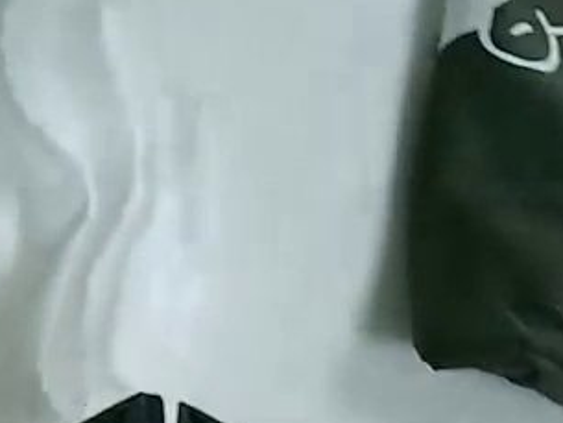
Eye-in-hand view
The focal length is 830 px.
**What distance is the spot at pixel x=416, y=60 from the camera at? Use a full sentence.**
The range from the camera to the spot at pixel x=416, y=60 is 0.271m.

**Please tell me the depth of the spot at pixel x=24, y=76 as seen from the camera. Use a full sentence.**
The z-distance from the camera to the spot at pixel x=24, y=76 is 0.233m.

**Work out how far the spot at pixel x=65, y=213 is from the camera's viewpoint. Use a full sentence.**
The spot at pixel x=65, y=213 appears at a camera distance of 0.222m.

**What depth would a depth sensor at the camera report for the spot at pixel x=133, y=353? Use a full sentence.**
The spot at pixel x=133, y=353 has a depth from the camera of 0.214m.

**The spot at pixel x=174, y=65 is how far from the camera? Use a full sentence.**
Seen from the camera, the spot at pixel x=174, y=65 lies at a depth of 0.247m.

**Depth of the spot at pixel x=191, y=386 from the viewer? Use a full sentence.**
The estimated depth of the spot at pixel x=191, y=386 from the camera is 0.215m.

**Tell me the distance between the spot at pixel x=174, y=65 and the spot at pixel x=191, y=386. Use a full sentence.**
In the real scene, the spot at pixel x=174, y=65 and the spot at pixel x=191, y=386 are separated by 0.094m, point to point.

